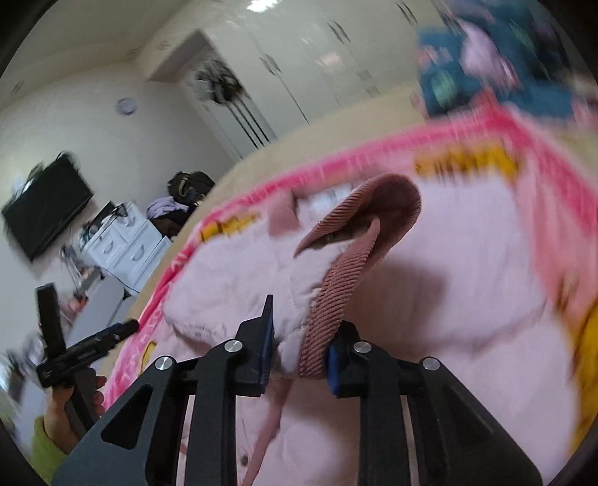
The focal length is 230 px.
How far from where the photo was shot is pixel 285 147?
1135 mm

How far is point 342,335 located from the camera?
0.088 m

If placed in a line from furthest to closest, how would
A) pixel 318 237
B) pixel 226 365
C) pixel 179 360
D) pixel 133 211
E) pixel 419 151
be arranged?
pixel 133 211, pixel 419 151, pixel 179 360, pixel 318 237, pixel 226 365

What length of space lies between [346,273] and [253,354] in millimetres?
50

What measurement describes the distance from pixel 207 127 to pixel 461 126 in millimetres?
3427

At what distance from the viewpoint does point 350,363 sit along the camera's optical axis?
0.074 meters

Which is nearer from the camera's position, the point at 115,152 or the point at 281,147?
the point at 281,147

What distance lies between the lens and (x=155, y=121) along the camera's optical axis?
207.3cm

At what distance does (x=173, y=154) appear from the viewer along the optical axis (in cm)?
229.8

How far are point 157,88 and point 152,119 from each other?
2.128 ft

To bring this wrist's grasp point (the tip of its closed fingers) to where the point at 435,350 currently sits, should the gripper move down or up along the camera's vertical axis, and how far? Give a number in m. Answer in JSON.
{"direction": "down", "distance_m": 0.044}

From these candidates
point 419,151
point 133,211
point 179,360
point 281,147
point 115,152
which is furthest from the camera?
point 115,152

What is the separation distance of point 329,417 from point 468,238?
0.200 m

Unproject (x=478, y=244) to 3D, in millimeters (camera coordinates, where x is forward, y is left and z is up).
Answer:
(160, -163, 1)

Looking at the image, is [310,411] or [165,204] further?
[165,204]

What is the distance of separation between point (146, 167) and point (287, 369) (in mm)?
2562

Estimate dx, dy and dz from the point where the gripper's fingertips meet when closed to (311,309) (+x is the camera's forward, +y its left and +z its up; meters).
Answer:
(-0.039, -0.005, 0.011)

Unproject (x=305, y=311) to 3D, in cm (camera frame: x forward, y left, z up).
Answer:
(9.0, -0.4, -2.7)

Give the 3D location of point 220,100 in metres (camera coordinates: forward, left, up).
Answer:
(2.614, 1.074, 2.040)

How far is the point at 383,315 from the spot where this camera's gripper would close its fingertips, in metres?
0.088

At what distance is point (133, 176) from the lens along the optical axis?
1761mm

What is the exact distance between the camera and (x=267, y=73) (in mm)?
1922

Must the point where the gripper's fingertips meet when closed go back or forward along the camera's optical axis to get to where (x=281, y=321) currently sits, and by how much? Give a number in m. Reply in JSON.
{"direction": "back", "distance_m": 0.035}

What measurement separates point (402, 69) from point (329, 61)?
762 millimetres

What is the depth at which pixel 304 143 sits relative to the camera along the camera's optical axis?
1010mm

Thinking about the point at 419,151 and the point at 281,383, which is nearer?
the point at 281,383

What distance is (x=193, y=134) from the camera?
2.642m
